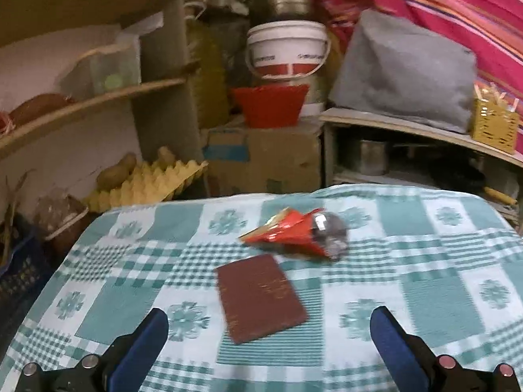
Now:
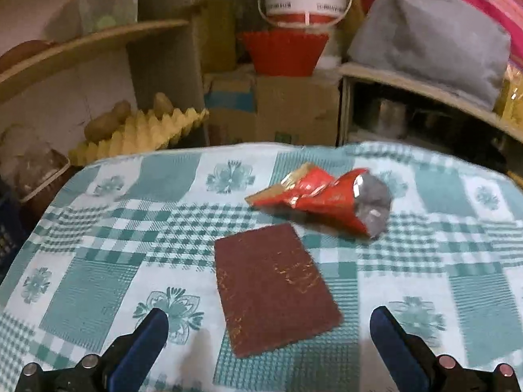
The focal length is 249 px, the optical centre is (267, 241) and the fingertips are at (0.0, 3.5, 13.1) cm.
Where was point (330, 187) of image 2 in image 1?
[297, 225]
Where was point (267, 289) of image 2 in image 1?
[254, 298]
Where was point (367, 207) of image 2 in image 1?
[329, 237]
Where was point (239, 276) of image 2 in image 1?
[234, 290]
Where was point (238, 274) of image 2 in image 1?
[233, 289]
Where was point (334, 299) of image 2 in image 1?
[302, 302]
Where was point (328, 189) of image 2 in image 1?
[296, 226]
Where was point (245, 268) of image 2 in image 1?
[238, 285]
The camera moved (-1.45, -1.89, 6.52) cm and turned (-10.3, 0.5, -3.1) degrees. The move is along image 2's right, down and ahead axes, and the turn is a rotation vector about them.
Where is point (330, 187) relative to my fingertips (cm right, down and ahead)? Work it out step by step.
In image 1: (297, 225)
Lens distortion: too large to triangulate
Depth by eye ≈ 15.2 cm
Right of the camera ≈ 4.0 cm
Down from the camera ≈ -3.4 cm
From the fingertips = (right, down, depth) − fingertips = (4.0, -3.4, 15.2) − (0.0, 3.5, 13.1) = (4.0, -6.9, 2.1) cm
Between the fingers? no
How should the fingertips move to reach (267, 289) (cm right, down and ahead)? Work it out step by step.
In image 1: (254, 298)
Lens distortion: small
With the camera's turn undone = (254, 298) rotated by (10.3, -0.5, 3.1) degrees = (250, 251)
Parallax in y = 251 − 289 = -38 px
Pixels from centre = 251 − 241 = 10 px
Depth = (focal length × move down − pixels from centre × move ahead) ÷ parallax = (249 × (-1.89) − 10 × 6.52) ÷ (-38) = (-470.61 − 65.2) ÷ (-38) = -535.81 ÷ (-38) = 14.1 cm
Right of the camera = (x − centre x) × depth ÷ focal length = (267 − 267) × 14.1 ÷ 249 = 0.0 cm
Down from the camera = (y − centre y) × depth ÷ focal length = (289 − 241) × 14.1 ÷ 249 = 2.7 cm
From the fingertips = (right, down, depth) − fingertips = (0.0, 2.7, 14.1) − (0.0, 3.5, 13.1) = (0.0, -0.8, 1.0) cm
Between the fingers? maybe
